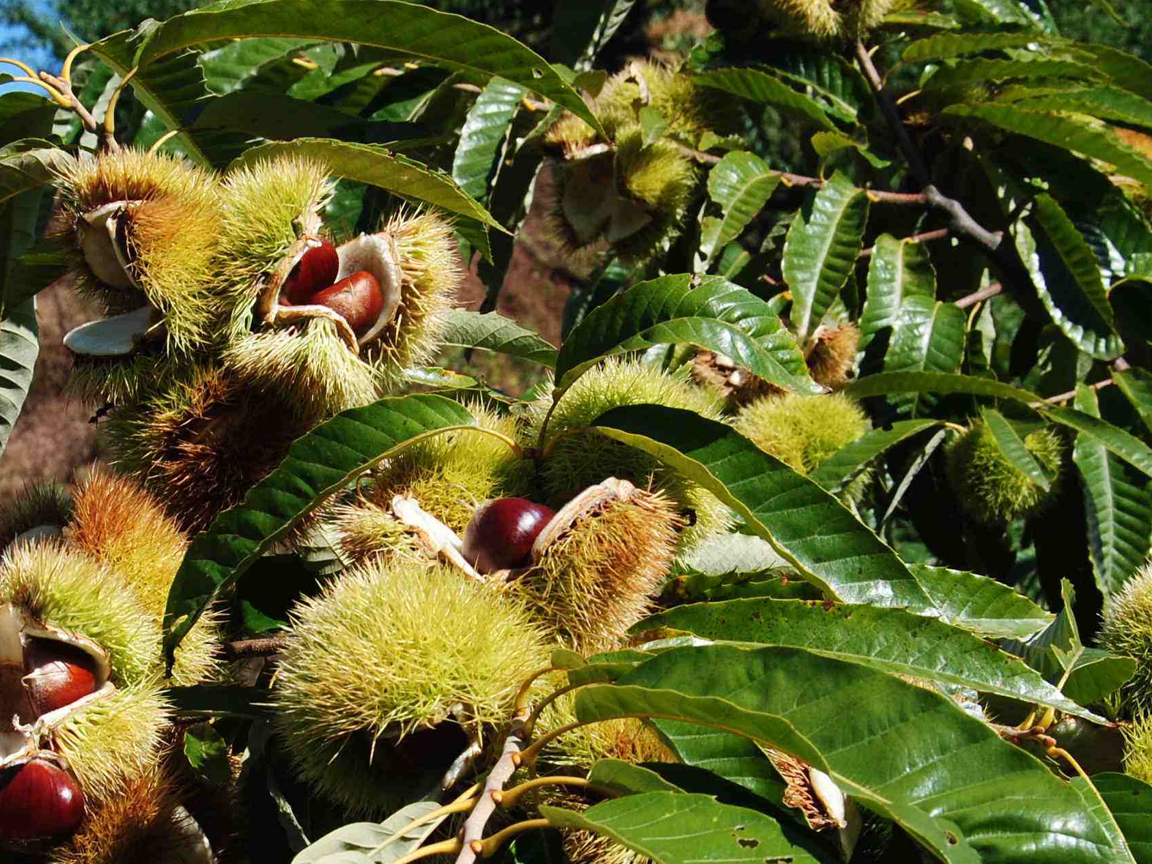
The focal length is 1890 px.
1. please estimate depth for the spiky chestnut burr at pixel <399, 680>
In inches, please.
That's 15.9 in.
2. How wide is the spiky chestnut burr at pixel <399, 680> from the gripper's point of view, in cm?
Around 6.0 cm, I'd say.
